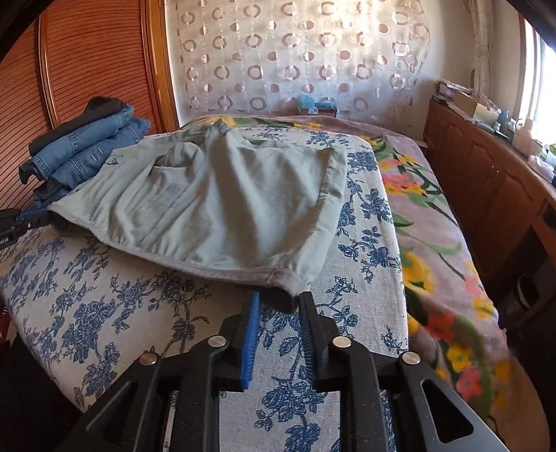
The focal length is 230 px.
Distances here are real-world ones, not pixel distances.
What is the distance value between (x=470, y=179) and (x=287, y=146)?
55.10 inches

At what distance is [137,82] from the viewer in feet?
3.11

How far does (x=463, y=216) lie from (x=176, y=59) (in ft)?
9.14

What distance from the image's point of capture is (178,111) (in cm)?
210.9

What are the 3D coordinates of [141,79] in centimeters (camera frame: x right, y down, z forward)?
(-79.2, -86.9, 96.7)

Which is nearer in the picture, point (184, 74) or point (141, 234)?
point (141, 234)

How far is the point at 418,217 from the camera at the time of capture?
625 mm

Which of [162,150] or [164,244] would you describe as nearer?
[164,244]

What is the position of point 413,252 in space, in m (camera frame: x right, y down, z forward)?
(0.340, 0.063, 0.507)

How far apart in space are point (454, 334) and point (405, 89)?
199.4 centimetres

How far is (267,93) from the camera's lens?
1864 millimetres

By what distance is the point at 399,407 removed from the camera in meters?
0.05

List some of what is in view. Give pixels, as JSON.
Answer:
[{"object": "wooden wardrobe", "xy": [95, 50]}]

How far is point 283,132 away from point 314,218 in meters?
0.27

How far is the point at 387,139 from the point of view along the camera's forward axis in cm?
114.5

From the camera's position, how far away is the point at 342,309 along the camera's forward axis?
0.510 feet

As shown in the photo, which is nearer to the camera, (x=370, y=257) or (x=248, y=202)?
(x=370, y=257)

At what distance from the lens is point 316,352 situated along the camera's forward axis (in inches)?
2.87
